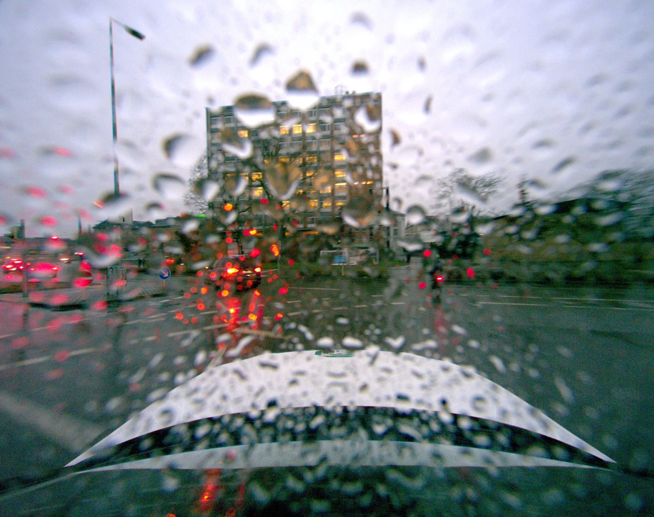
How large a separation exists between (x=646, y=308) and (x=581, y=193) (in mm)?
17357

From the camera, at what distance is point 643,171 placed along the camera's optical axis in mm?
17744

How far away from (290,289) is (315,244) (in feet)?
89.3

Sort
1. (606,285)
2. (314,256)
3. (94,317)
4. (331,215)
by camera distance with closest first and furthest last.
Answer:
(94,317), (606,285), (314,256), (331,215)

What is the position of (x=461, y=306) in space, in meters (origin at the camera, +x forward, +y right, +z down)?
(7.61, 4.05, 1.51)

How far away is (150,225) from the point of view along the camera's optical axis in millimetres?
11519

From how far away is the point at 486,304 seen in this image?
831 cm

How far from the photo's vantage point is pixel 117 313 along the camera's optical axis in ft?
31.4

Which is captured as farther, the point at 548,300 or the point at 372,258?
the point at 372,258

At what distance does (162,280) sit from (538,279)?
69.1ft

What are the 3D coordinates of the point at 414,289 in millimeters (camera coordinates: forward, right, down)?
(9801, 3313, 1301)

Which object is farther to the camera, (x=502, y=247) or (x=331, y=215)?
(x=331, y=215)

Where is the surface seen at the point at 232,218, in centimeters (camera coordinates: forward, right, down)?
(2949, -1195, -455)

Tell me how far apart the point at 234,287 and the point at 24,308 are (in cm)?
658

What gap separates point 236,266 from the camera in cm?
1184

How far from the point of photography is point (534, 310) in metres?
6.91

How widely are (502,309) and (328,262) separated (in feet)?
76.3

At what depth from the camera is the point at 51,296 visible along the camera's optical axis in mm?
8527

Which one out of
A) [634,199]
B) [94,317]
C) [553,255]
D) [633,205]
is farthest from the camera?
[553,255]

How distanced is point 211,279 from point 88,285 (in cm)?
455

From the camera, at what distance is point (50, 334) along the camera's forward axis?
329 inches

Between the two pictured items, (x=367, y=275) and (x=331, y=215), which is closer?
(x=367, y=275)

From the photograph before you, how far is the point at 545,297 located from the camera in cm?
938
